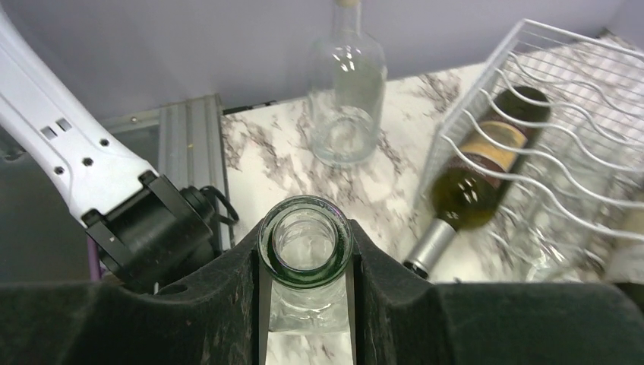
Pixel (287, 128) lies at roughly 49.4 cm from the camera.
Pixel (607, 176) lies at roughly 41.9 cm from the camera.
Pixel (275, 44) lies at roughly 49.4 cm from the camera.
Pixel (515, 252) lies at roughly 36.8 cm from the camera.
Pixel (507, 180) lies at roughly 34.1 cm from the camera.
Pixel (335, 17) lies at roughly 31.2 cm from the camera.
